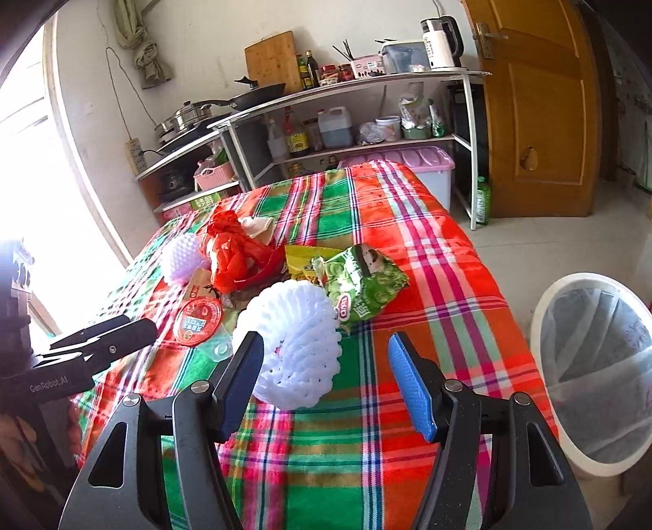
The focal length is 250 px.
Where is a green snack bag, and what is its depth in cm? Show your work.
Position in the image: (361, 280)
Endpoints: (347, 248), (380, 312)
Apparent size = sqrt((380 - 347)^2 + (312 - 248)^2) = 72 px
Actual size ≈ 4.9 cm
Depth = focal length * actual size / apparent size = 250 * 4.9 / 72 = 17.0 cm
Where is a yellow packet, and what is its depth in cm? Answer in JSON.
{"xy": [297, 255], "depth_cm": 21.4}
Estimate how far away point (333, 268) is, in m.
0.187
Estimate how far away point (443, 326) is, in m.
0.159
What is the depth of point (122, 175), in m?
0.994
